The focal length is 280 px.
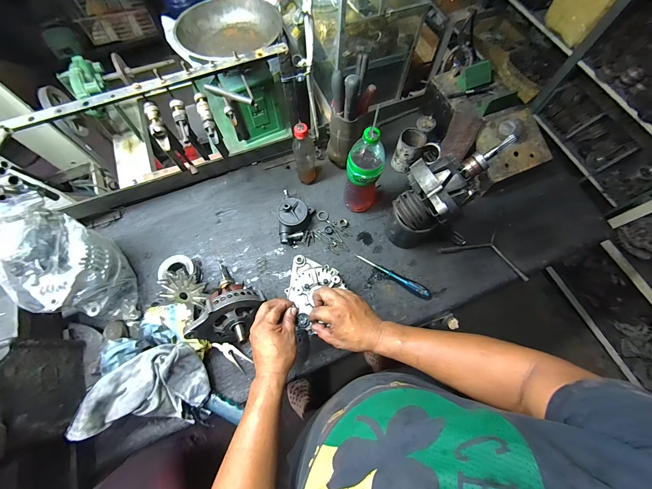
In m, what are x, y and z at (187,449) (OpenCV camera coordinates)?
(-0.625, 0.925, 1.240)

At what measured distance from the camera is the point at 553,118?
1.388m

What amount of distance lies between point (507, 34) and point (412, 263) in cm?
169.2

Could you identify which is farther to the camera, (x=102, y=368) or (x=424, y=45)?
(x=424, y=45)

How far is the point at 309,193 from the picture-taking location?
2.540 feet

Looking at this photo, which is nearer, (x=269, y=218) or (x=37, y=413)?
(x=37, y=413)

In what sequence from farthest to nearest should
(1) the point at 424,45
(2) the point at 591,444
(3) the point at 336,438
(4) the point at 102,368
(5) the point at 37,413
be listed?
(1) the point at 424,45 > (4) the point at 102,368 > (5) the point at 37,413 > (3) the point at 336,438 > (2) the point at 591,444

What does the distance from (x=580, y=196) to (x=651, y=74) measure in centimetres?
83.3

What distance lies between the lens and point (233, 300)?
54.6cm

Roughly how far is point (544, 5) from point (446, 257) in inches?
56.10

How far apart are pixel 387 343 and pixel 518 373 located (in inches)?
7.27

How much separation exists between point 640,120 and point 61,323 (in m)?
1.969

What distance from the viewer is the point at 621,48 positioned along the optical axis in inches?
44.06

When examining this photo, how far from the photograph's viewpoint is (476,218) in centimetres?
72.1

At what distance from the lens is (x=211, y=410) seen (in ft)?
1.889

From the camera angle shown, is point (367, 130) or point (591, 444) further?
point (367, 130)

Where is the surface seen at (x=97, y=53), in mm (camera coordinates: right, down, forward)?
(-1611, -1347, 1939)

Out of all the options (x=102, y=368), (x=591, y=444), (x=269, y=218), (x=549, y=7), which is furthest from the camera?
(x=549, y=7)

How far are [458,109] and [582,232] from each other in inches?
18.91

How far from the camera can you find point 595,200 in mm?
1299

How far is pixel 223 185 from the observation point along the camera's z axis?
0.788 m

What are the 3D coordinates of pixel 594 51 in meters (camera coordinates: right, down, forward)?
(1.121, -0.804, 1.148)

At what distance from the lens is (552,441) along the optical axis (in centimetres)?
21.9
